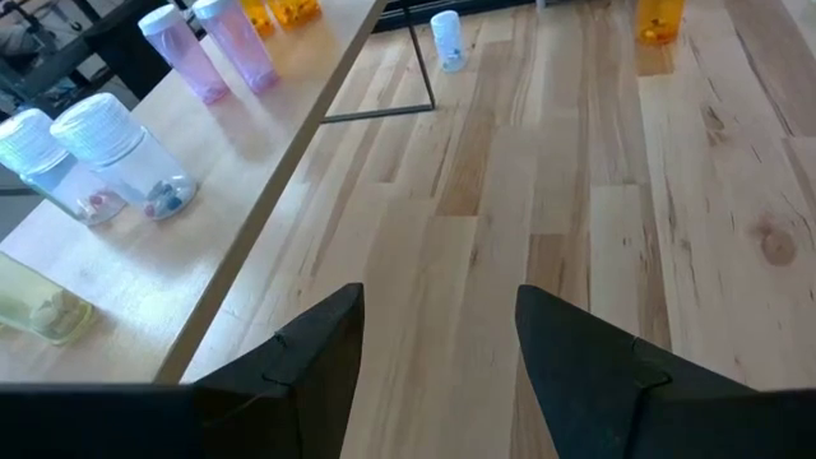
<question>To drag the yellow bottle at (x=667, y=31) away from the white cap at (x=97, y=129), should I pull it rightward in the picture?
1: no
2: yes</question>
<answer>2</answer>
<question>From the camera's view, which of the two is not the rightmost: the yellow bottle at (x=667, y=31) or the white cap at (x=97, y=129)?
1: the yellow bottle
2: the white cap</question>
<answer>2</answer>
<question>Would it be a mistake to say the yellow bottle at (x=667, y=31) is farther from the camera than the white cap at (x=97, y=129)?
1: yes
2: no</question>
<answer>2</answer>
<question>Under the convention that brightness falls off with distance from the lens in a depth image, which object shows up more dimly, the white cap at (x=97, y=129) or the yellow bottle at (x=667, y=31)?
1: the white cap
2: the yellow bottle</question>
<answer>2</answer>
